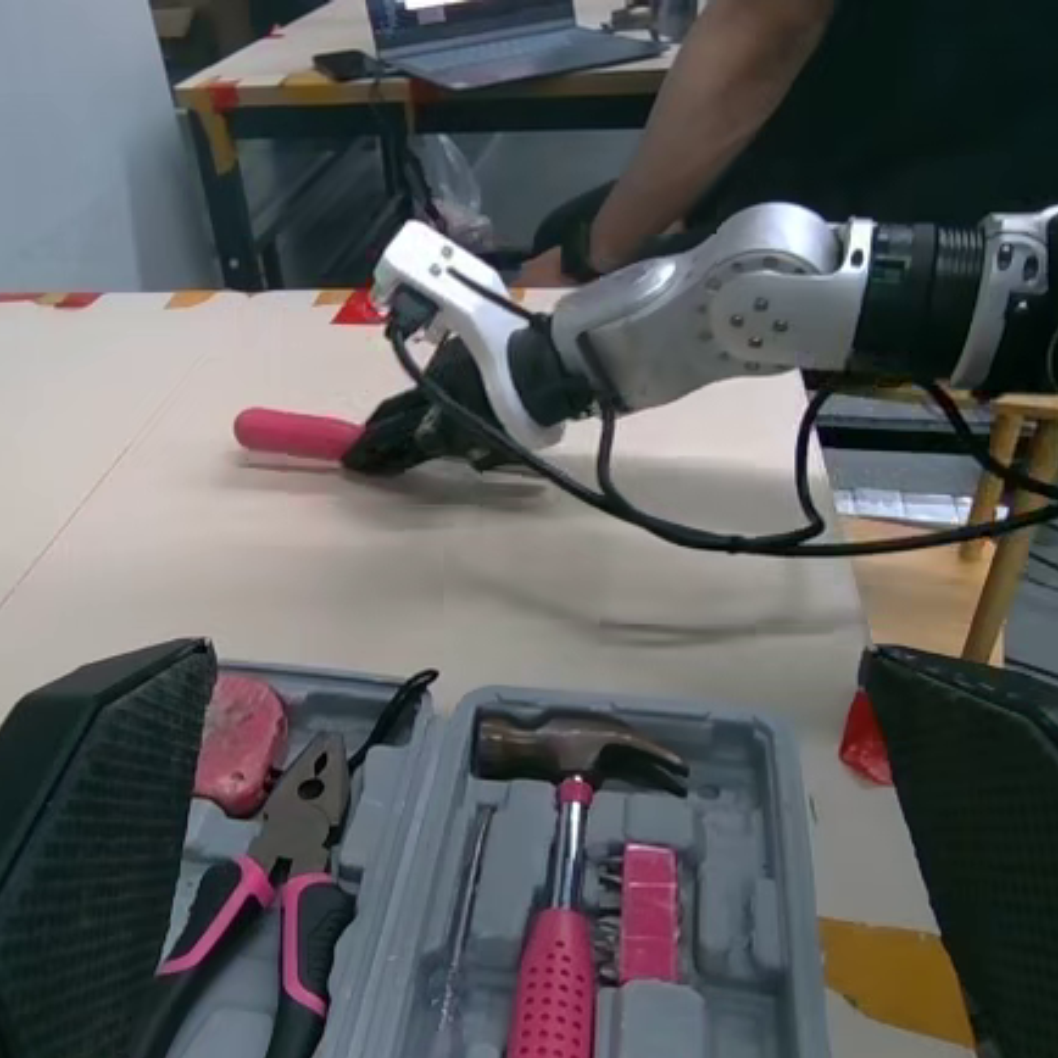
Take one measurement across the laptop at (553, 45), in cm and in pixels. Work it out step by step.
Physical span ~ 34.3 cm
Endpoints: (376, 45), (659, 45)
Span in the image = 659 - 376 = 283 px
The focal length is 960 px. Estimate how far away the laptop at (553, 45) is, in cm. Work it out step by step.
Distance from the camera = focal length * physical span / span in the image = 960 * 34.3 / 283 = 116.4 cm
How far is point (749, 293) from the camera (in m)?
0.359
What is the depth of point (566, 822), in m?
0.322
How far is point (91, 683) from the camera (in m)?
0.080
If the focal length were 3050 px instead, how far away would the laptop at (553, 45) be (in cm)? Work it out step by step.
Distance from the camera = focal length * physical span / span in the image = 3050 * 34.3 / 283 = 369.7 cm
